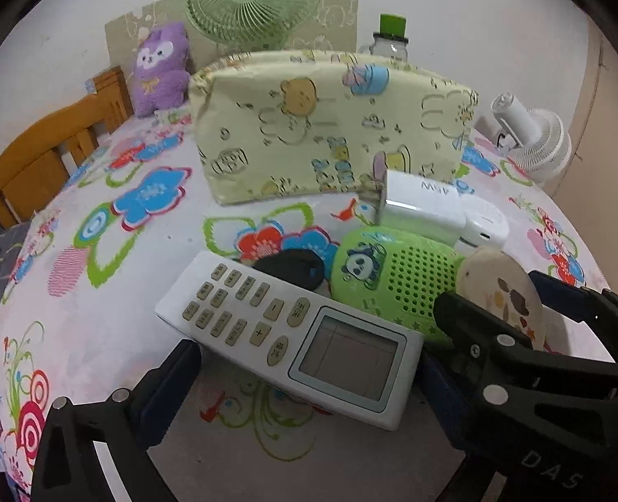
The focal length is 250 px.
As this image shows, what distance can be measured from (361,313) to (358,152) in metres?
0.110

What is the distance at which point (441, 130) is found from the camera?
0.152 metres

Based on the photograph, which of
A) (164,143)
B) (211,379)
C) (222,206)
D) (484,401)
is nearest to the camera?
(484,401)

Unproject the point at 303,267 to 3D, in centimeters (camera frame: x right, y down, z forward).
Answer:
(-0.3, 0.9, 14.3)

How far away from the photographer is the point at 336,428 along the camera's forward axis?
0.089m

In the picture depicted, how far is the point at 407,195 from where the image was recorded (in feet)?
0.501

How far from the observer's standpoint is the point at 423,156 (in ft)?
0.551

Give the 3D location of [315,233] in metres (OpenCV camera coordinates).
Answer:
(0.004, -0.011, 0.164)

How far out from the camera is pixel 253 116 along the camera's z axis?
131mm

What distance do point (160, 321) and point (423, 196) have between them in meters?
0.177

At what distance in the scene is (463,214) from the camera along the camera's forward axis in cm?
14.5

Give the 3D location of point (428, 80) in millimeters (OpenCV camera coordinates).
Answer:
(76, -111, 123)

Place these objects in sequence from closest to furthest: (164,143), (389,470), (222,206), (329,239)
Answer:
(389,470), (329,239), (222,206), (164,143)

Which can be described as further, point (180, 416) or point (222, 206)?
point (222, 206)

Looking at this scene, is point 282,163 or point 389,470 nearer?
point 389,470

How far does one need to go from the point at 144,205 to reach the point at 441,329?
23.8 centimetres

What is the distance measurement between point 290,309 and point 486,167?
30.9cm

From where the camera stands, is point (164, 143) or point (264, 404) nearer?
point (264, 404)

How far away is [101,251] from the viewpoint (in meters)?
0.155

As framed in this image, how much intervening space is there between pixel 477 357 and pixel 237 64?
0.305 metres

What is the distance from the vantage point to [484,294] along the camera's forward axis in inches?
4.16

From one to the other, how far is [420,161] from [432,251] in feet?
0.243

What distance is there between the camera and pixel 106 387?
0.090m
